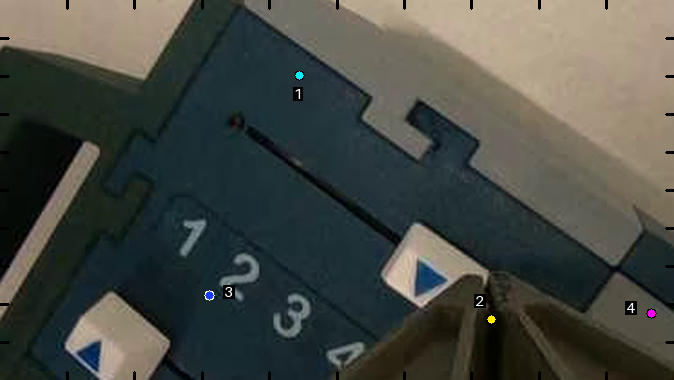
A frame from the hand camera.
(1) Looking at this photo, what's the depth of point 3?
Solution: The camera is separated from point 3 by 18.0 cm.
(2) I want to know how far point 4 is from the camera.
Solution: The distance from the camera to point 4 comes out to 14.9 cm.
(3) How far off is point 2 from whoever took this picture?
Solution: Judging by eye, point 2 is 12.4 cm from the camera.
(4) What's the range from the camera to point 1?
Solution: In this image, the depth of point 1 is roughly 17.0 cm.
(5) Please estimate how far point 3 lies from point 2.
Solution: As the crow flies, point 3 to point 2 is 7.7 cm.
